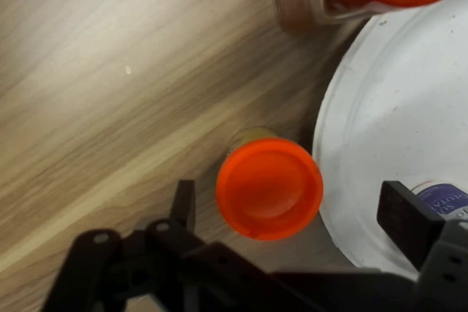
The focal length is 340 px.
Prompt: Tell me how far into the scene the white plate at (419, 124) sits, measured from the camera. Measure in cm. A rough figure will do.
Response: Approximately 21 centimeters

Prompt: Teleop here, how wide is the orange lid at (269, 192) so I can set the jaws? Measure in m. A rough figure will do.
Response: Approximately 0.05 meters

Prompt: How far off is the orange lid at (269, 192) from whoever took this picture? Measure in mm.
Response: Approximately 166 millimeters

